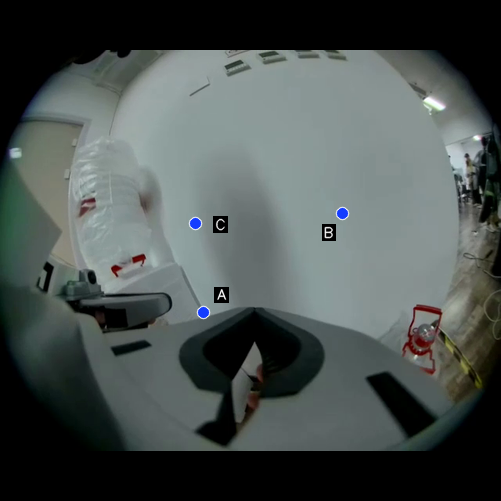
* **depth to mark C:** 31.8 centimetres
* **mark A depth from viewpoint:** 39.9 centimetres
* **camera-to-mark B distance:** 23.0 centimetres
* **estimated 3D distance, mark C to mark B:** 38.6 centimetres
